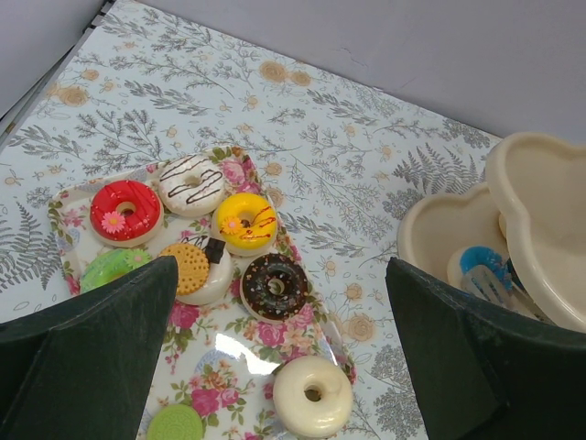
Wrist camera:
The true width of the chocolate donut @ column 277, row 270 is 6.3 cm.
The segment joining the floral tray @ column 202, row 373 and the chocolate donut @ column 277, row 270 has a length of 11.7 cm.
The camera is separated from the chocolate donut @ column 277, row 270 by 35.4 cm.
The picture puts the white donut @ column 312, row 391 at a depth of 31.5 cm.
